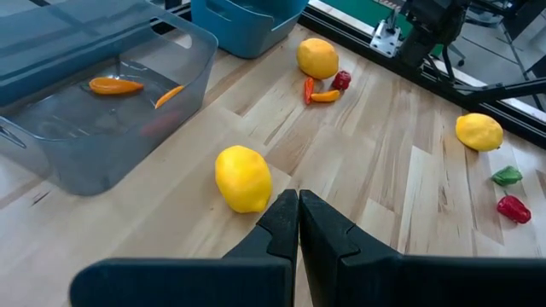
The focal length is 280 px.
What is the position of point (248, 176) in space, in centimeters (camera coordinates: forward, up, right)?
(23.5, -1.7, -2.2)

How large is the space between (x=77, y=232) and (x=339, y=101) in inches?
14.36

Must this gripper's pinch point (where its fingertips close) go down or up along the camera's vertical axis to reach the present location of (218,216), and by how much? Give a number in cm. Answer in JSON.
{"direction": "down", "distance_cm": 3.6}

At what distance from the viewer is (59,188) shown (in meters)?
0.229

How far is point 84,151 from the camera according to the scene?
19.2cm

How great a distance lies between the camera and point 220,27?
15.58 inches

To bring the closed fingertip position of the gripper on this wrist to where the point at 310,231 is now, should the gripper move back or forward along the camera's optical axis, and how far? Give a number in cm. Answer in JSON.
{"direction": "back", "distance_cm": 2.8}

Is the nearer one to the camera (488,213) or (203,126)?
(203,126)

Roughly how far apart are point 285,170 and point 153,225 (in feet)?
0.475

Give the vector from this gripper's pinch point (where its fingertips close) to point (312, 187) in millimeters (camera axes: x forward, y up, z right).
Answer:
(197, -15, 32)

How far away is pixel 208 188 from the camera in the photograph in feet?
0.883

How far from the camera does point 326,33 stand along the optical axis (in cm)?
56.6

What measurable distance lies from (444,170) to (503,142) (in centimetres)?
20.7

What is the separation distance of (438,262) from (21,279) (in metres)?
0.253

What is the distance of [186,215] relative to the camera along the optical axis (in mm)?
246

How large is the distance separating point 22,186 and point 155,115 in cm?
11.8

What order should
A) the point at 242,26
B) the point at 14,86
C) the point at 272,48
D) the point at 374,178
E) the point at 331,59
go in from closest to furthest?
1. the point at 14,86
2. the point at 374,178
3. the point at 242,26
4. the point at 331,59
5. the point at 272,48

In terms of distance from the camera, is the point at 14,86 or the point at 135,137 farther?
the point at 14,86

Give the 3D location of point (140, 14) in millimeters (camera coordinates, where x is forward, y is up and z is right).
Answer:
(327, 169, -160)

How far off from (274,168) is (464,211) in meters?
0.254

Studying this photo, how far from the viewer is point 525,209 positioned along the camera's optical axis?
35.8cm

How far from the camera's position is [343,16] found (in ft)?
2.144

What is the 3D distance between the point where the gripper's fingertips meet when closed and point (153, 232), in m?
0.168

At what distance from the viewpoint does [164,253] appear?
0.220 m

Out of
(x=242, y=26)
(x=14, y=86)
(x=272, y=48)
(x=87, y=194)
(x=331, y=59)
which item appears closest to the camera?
(x=87, y=194)

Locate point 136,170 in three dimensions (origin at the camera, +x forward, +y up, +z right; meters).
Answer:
(0.260, -0.013, -0.131)

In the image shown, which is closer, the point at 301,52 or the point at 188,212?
the point at 188,212
